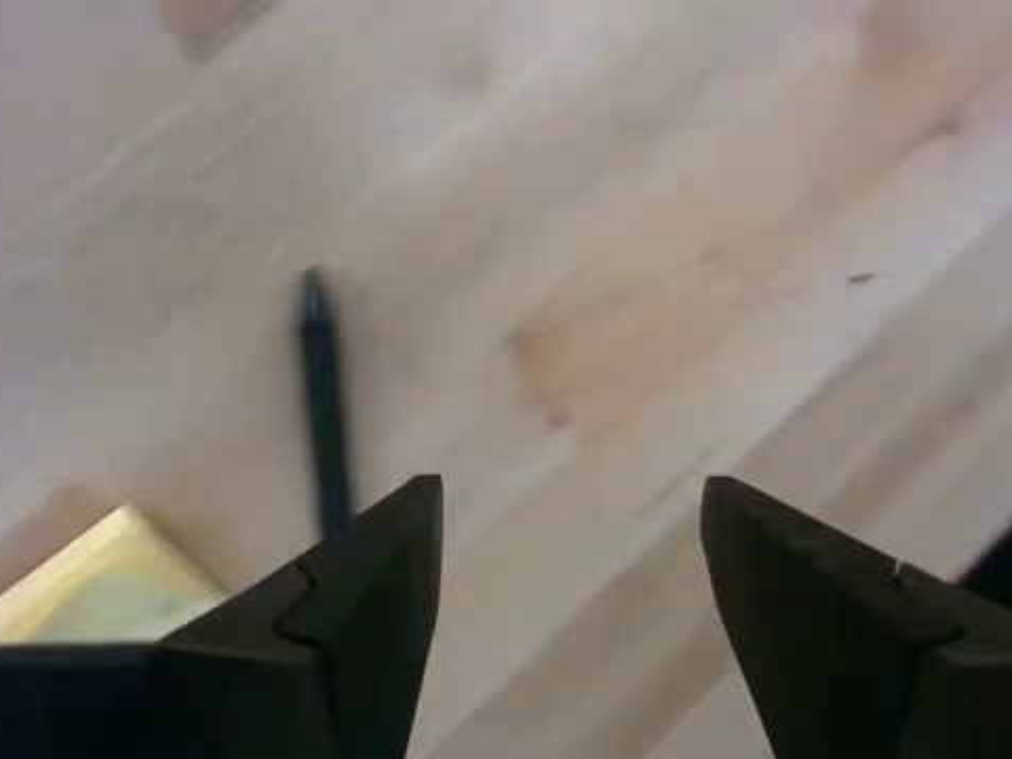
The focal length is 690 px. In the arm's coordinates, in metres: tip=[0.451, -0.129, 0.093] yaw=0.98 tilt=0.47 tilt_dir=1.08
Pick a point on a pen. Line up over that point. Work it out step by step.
Pen: at (323, 429)
Spot straight below the gripper: (429, 386)
Error right in the image ≈ -0.026 m
Error up in the image ≈ -0.006 m
Image right, in the arm's axes = (cos(yaw), sin(yaw)) = (cos(0.98), sin(0.98)) = (0.557, 0.830)
Image up, in the arm's axes = (-sin(yaw), cos(yaw)) = (-0.830, 0.557)
Move = error right × image right + error up × image up = -0.026 × (0.557, 0.830) + (-0.006) × (-0.830, 0.557) = (-0.010, -0.025) m
New position = tip + move = (0.451, -0.129) + (-0.010, -0.025) = (0.441, -0.154) m
Distance to move = √((-0.010)² + (-0.025)²) = 0.027 m
Lined up to begin with (within 0.02 m)? 0.027 ≥ 0.02, so no
